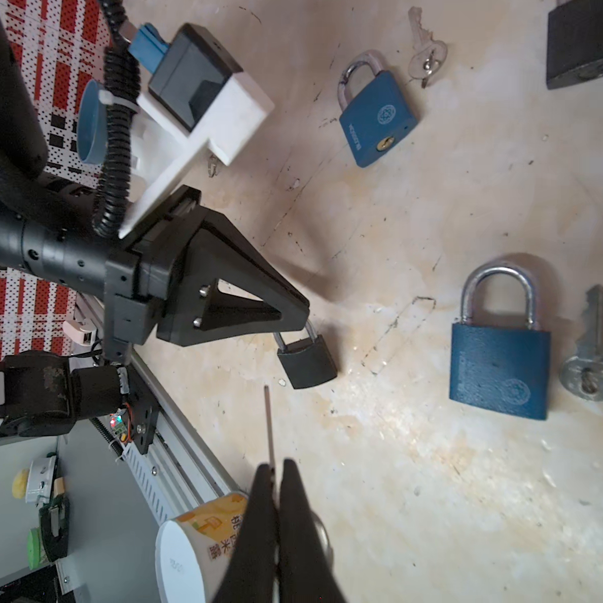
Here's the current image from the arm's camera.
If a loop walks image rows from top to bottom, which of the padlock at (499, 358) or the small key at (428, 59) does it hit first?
the small key
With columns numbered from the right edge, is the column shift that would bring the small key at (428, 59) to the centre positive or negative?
positive
